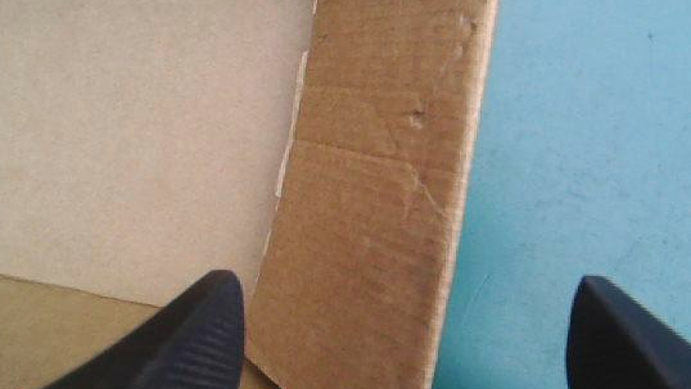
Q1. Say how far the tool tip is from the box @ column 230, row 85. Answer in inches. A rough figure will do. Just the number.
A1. 7

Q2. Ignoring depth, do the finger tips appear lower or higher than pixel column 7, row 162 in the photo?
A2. lower

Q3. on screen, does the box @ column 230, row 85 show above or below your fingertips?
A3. above

